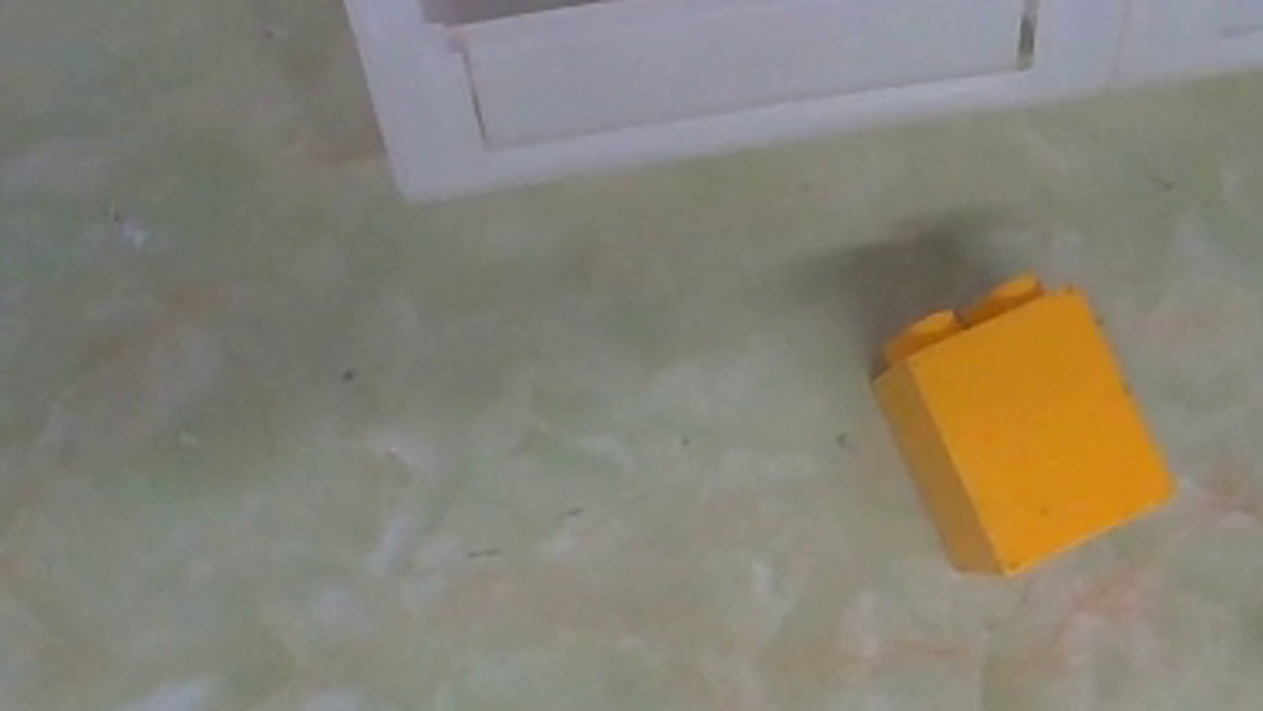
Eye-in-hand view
Which way should the wrist camera pan, right or left, to push the lone yellow brick located at (1022, 426) out of the image soonest? Left
Were the lone yellow brick located at (1022, 426) exchanged with an item placed at the very middle of the picture, in which direction, left or right, would the item be carried? Right
